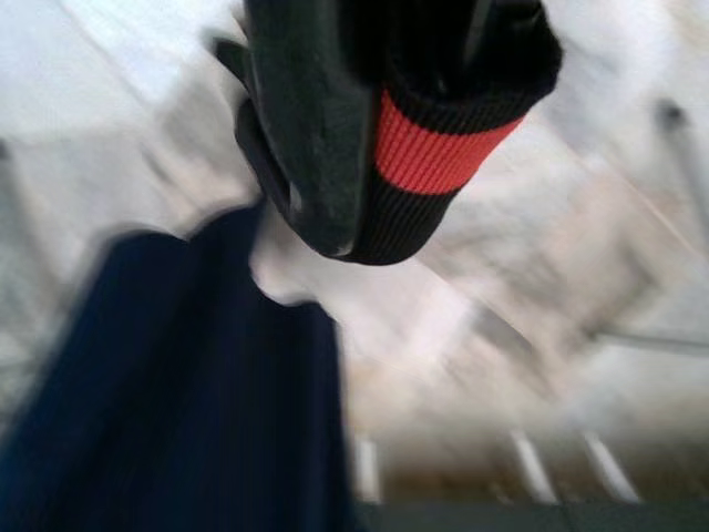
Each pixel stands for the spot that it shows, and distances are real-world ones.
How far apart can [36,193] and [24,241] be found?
10.4cm

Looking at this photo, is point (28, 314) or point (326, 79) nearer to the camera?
point (326, 79)

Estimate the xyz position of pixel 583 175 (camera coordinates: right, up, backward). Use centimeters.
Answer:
(38.4, 16.6, -73.4)

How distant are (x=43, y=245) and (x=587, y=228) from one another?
979mm

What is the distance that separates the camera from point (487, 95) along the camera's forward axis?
73mm

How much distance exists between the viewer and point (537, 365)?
947 millimetres

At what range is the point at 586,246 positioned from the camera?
0.80 m

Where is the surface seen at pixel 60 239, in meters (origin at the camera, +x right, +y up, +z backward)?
(-0.526, 0.062, -0.788)

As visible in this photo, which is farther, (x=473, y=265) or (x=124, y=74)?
(x=473, y=265)

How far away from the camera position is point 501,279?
83.5 centimetres

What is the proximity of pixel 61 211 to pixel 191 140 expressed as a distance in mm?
281

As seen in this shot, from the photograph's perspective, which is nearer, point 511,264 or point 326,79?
point 326,79

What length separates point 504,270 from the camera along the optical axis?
82.5 centimetres

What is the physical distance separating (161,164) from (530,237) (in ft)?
2.10

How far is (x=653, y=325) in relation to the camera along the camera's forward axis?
89.4cm

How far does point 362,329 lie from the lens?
34.96 inches

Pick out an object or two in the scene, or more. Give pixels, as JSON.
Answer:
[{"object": "red band", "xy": [438, 150]}]

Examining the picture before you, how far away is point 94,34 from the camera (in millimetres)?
613
